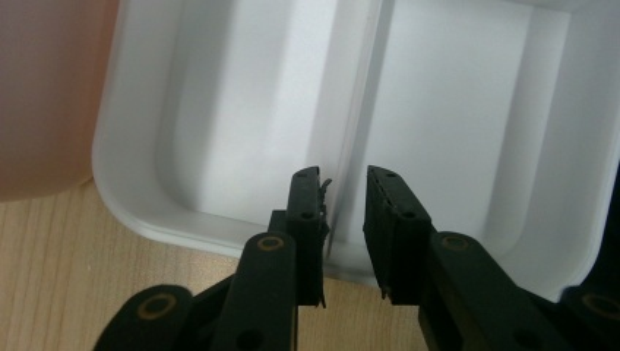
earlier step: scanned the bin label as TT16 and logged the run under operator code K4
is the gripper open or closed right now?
the gripper is open, with a gap between its fingers.
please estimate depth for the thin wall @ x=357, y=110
~0.124 m.
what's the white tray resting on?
a light wood-look surface
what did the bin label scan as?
TT16
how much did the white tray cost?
can't tell from the photo
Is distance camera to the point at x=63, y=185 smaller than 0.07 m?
No.
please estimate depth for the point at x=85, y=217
~0.129 m.
